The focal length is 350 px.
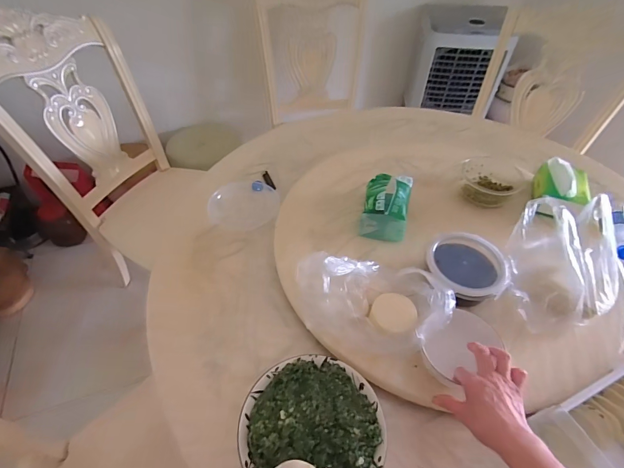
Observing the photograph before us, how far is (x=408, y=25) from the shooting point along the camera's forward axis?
205.8 cm

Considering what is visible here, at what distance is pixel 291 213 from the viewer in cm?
83.3

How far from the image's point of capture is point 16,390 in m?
1.275

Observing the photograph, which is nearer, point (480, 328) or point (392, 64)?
point (480, 328)

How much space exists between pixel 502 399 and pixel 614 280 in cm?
38.3

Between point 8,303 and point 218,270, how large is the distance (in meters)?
1.250

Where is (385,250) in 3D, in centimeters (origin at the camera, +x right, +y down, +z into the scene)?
(15.4, 3.4, 73.3)

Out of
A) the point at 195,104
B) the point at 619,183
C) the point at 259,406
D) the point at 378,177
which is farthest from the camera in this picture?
the point at 195,104

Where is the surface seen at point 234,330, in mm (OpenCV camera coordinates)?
(-147, 185, 666)

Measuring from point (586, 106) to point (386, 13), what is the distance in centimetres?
126.5

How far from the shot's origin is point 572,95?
1348mm

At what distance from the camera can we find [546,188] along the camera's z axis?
0.844 m

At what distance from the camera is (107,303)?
1.560m

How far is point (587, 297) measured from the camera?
590 mm

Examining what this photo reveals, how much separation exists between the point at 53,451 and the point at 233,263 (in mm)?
587

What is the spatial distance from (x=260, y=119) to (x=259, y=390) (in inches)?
57.81

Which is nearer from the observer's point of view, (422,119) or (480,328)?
(480,328)

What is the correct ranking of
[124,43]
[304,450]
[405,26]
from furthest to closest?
[405,26]
[124,43]
[304,450]

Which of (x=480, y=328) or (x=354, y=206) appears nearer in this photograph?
(x=480, y=328)

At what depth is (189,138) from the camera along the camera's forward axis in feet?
5.765

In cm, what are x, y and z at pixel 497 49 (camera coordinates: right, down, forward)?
(72.3, -71.9, 136.1)

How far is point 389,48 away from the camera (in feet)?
7.191

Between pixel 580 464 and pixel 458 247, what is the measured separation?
0.364 meters
